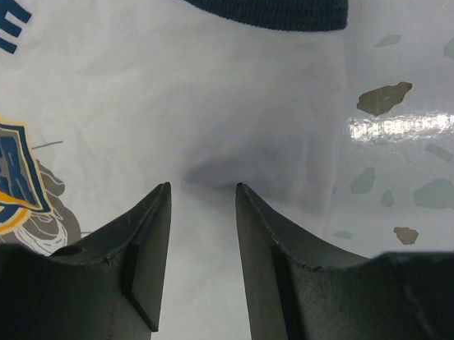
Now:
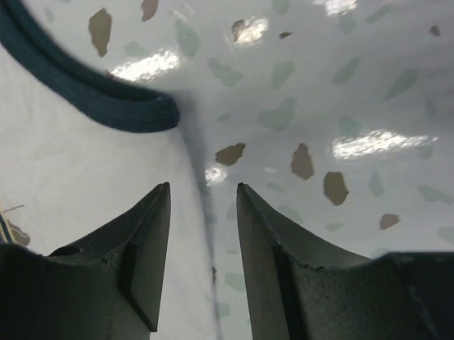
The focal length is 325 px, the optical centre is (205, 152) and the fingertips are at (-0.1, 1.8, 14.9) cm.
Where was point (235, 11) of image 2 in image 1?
out of view
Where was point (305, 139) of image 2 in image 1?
out of view
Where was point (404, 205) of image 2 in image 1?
out of view
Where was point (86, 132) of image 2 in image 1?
[181, 34]
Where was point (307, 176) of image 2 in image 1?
out of view
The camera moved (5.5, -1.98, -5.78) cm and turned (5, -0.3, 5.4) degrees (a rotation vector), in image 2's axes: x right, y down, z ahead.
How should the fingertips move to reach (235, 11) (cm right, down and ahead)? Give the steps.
Same point in image 1: out of view, so can't triangulate
Depth ≈ 15.9 cm
Right of the camera = (x − centre x) × depth / focal length = (235 − 205) × 15.9 / 325 = 1.5 cm
Down from the camera = (y − centre y) × depth / focal length = (11 − 152) × 15.9 / 325 = -6.9 cm
From the fingertips = (right, down, depth) − fingertips = (1.5, -6.9, 15.9) − (-0.1, 1.8, 14.9) = (1.6, -8.7, 1.0) cm
Between the fingers? no
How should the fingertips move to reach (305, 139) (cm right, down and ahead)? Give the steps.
Same point in image 1: out of view, so can't triangulate
Depth ≈ 17.2 cm
Right of the camera = (x − centre x) × depth / focal length = (305 − 205) × 17.2 / 325 = 5.3 cm
Down from the camera = (y − centre y) × depth / focal length = (139 − 152) × 17.2 / 325 = -0.7 cm
From the fingertips = (right, down, depth) − fingertips = (5.3, -0.7, 17.2) − (-0.1, 1.8, 14.9) = (5.4, -2.5, 2.3) cm
Between the fingers? no
